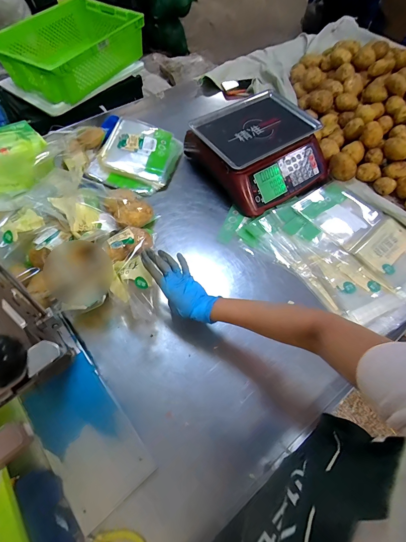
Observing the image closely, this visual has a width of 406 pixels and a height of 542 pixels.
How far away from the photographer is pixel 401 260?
64.8 cm

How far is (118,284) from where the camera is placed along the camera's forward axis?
567 millimetres

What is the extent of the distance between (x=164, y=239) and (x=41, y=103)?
33.37 inches

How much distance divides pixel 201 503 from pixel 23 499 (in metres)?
0.29

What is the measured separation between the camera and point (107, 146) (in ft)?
2.60

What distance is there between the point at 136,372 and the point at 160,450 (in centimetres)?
14.8

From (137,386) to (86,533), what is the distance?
0.737ft

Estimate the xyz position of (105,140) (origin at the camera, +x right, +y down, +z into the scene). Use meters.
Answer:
(-0.288, -0.383, 0.816)

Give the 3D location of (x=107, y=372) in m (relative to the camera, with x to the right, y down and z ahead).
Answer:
(-0.198, 0.211, 0.574)

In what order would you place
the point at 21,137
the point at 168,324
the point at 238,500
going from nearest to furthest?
the point at 238,500, the point at 168,324, the point at 21,137

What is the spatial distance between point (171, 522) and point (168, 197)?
0.73 meters

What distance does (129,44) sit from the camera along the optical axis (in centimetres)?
111.2

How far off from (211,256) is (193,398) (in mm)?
335

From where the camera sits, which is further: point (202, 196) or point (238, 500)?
point (202, 196)

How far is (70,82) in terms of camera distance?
1.02 m

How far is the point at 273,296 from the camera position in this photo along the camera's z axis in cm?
66.5

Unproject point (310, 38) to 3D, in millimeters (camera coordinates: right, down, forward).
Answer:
(403, -869, 1038)

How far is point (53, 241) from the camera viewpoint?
65.4 cm

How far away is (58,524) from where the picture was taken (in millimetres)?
440

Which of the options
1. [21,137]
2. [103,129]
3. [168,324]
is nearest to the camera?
[168,324]

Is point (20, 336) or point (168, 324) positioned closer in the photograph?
point (20, 336)

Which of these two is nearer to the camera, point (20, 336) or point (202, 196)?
point (20, 336)

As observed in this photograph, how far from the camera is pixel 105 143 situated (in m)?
0.81
